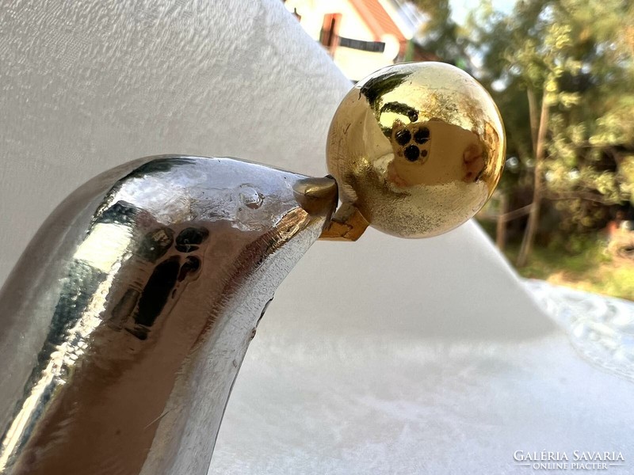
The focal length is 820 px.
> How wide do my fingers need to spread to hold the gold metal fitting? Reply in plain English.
Around 2.1 centimetres, I'd say.
